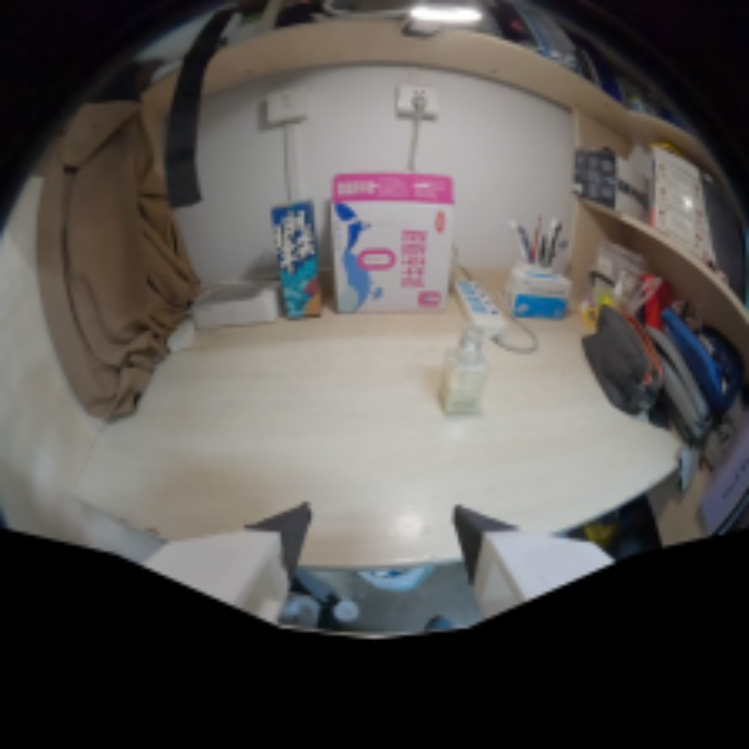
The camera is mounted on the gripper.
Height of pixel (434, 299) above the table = 2.9 centimeters
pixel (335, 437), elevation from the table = 0.0 centimeters
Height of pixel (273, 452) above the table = 0.0 centimeters
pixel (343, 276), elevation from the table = 8.4 centimeters
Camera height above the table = 27.8 centimeters
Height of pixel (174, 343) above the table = 1.5 centimeters
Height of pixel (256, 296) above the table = 5.8 centimeters
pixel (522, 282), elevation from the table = 8.1 centimeters
